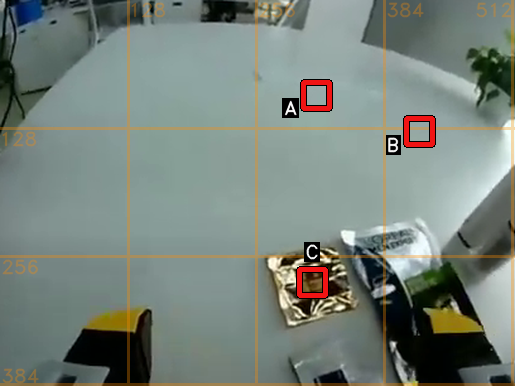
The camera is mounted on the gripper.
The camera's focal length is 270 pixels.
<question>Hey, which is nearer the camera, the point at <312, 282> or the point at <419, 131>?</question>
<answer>The point at <312, 282>.</answer>
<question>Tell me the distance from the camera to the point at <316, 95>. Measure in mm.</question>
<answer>461mm.</answer>
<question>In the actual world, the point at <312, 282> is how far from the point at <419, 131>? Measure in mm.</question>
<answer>395mm.</answer>
